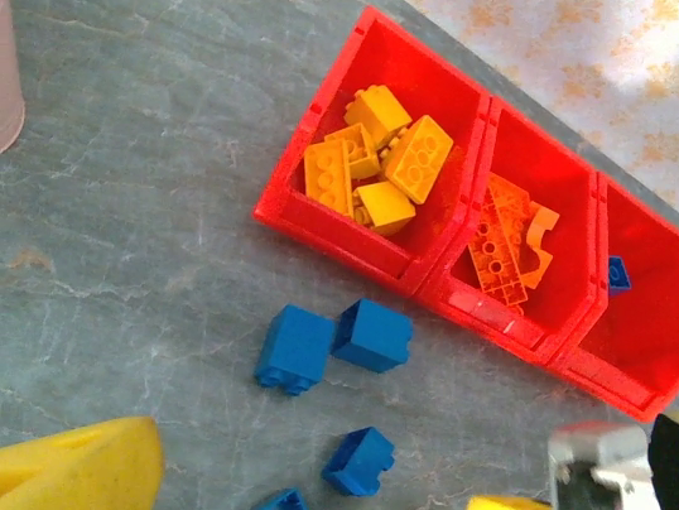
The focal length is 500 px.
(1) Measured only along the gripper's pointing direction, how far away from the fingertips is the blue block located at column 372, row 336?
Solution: Roughly 7.4 in.
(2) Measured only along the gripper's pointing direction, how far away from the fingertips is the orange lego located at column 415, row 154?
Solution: Roughly 11.5 in.
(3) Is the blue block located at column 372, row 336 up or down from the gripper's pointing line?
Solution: Down.
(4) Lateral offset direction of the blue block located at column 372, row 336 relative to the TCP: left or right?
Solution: Left!
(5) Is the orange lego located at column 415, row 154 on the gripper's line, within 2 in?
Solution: Yep.
